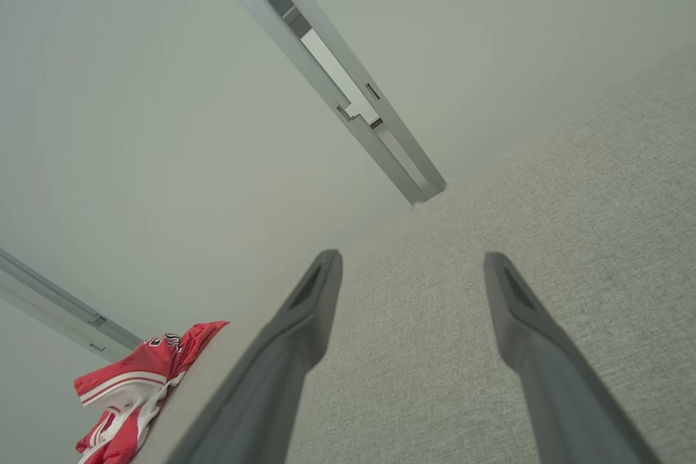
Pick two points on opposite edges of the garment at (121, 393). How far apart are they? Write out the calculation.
Physical size ≈ 11.0 cm
Edges: (91, 372), (155, 417)
Size in pixels = √((155 − 91)² + (417 − 372)²) = 78 px
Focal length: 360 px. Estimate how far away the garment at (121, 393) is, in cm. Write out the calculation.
Depth = focal length × physical size / size in pixels = 360 × 11.0 / 78 = 50.8 cm
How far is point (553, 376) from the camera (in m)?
0.070
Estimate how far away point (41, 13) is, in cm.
62.1
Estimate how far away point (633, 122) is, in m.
0.321
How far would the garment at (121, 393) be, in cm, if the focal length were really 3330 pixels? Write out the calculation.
Depth = focal length × physical size / size in pixels = 3330 × 11.0 / 78 = 469.6 cm
